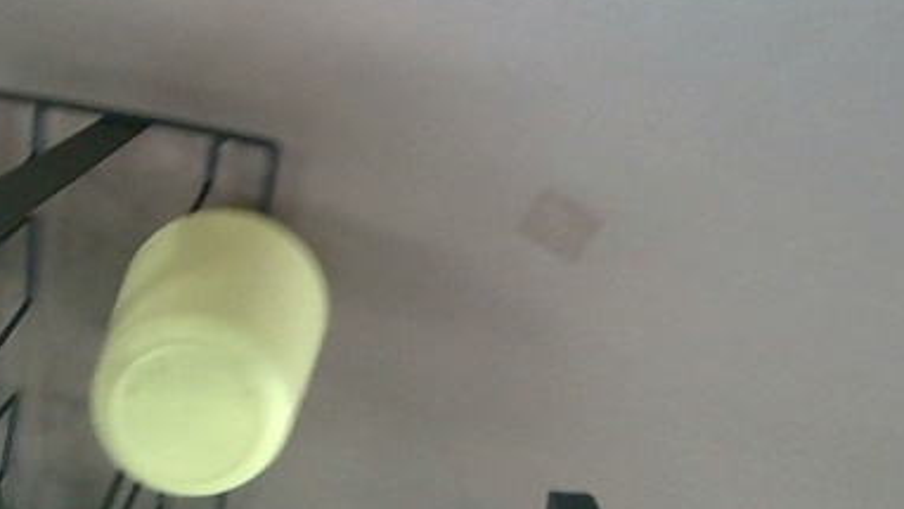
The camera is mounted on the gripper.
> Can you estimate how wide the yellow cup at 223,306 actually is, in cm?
Approx. 6.3 centimeters.
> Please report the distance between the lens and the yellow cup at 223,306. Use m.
Approx. 0.273 meters.
